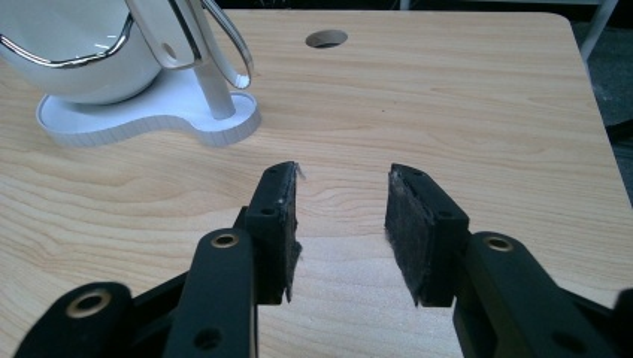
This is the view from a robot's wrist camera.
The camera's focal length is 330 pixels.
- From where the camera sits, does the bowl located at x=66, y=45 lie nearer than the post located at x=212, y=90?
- No.
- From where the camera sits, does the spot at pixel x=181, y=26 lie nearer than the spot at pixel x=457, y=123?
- Yes.
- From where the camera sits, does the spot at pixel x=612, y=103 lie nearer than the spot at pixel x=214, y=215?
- No.
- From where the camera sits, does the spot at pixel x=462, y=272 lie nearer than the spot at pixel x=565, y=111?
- Yes.
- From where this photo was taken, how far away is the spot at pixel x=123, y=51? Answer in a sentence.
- Measured from the camera, the spot at pixel x=123, y=51 is 26.5 centimeters away.
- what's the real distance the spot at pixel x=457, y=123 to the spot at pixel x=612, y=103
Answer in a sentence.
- Going straight from the spot at pixel x=457, y=123 to the spot at pixel x=612, y=103 covers 135.1 centimeters.
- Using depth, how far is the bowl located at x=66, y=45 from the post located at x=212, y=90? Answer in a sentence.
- The vector from the bowl located at x=66, y=45 to the post located at x=212, y=90 has a length of 18.5 centimeters.
